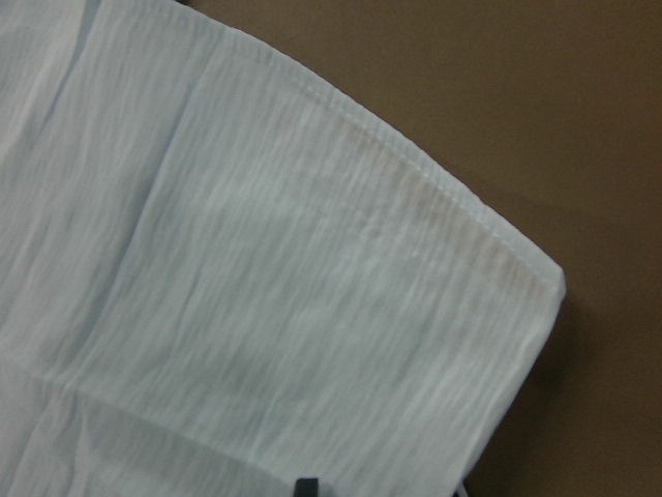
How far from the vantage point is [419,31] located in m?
0.18

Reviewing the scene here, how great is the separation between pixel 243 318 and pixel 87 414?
75mm

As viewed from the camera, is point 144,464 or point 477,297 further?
point 144,464

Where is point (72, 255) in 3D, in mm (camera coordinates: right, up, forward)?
(-108, -3, 200)

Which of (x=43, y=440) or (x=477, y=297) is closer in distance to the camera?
(x=477, y=297)

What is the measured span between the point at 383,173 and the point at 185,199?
8.0 centimetres

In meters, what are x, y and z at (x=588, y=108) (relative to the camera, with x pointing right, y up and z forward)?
(0.087, 0.047, 0.162)

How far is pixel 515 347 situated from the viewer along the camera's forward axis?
155 millimetres

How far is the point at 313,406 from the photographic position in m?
0.17

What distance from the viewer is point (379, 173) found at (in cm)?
17.5

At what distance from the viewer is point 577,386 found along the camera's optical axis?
151 mm

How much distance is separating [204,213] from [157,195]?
0.02m

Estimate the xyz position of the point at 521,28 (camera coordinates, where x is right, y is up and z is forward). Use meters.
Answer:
(0.068, 0.079, 0.172)

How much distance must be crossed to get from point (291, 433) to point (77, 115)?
160 millimetres

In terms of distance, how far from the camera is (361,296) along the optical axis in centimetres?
17.0

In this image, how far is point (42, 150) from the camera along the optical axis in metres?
0.21

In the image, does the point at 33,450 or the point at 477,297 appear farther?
the point at 33,450

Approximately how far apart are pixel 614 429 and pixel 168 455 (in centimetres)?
15.4

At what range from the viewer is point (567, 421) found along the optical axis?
0.15 m

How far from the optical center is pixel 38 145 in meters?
0.21

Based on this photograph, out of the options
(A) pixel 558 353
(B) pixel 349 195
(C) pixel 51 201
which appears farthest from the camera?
(C) pixel 51 201

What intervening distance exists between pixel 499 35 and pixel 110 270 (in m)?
0.17

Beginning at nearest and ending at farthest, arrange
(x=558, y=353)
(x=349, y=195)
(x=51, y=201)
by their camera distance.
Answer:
(x=558, y=353), (x=349, y=195), (x=51, y=201)
